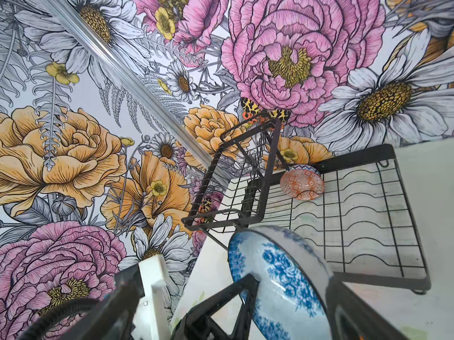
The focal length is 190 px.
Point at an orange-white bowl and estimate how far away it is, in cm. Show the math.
Position in the image: (302, 182)
Edges: (287, 170), (318, 196)
Apparent span = √((318 − 287)² + (196 − 170)²) = 40 px
Real span ≈ 11.1 cm
Distance from the camera = focal length × real span ÷ apparent span = 190 × 11.1 ÷ 40 = 52.7 cm
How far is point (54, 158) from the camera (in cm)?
51.5
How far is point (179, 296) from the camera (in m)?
0.716
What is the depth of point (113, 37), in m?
0.586
